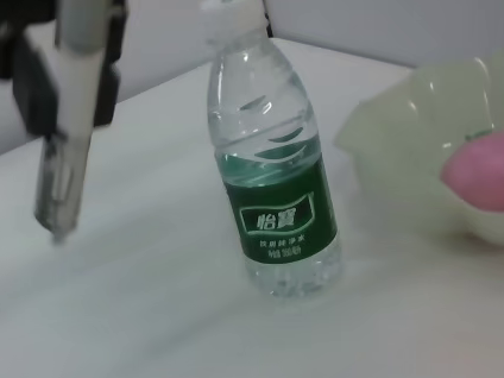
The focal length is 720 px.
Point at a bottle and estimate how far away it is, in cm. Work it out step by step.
Position in the image: (263, 128)
Opposite edges: (215, 156), (316, 129)
Apparent size = √((316 - 215)² + (156 - 129)²) = 105 px
Physical size ≈ 5.7 cm
Depth = focal length × physical size / apparent size = 720 × 5.7 / 105 = 39.1 cm
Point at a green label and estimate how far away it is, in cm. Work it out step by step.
Position in the image: (284, 218)
Opposite edges: (239, 228), (331, 203)
Apparent size = √((331 - 239)² + (228 - 203)²) = 95 px
Physical size ≈ 5.4 cm
Depth = focal length × physical size / apparent size = 720 × 5.4 / 95 = 40.9 cm
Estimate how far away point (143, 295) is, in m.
0.49
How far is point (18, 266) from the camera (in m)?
0.58
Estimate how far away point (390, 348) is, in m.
0.38
